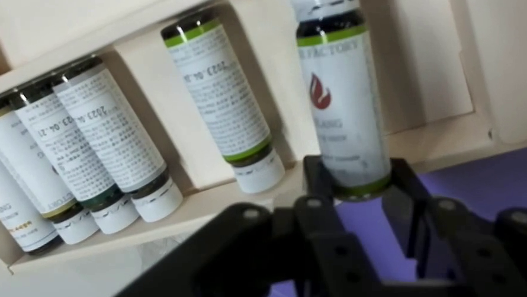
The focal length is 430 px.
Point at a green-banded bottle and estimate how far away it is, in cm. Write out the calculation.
Position in the image: (220, 91)
Edge pixels: (186, 17), (264, 190)
Apparent span = √((264 − 186)² + (190 − 17)²) = 190 px
True span ≈ 7.8 cm
Distance = focal length × true span ÷ apparent span = 430 × 7.8 ÷ 190 = 17.7 cm
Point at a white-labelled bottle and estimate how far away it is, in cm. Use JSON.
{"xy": [344, 99], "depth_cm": 14.4}
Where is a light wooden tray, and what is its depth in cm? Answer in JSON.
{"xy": [525, 34], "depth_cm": 14.1}
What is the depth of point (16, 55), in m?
0.203
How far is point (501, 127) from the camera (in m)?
0.155
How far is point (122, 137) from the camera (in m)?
0.191
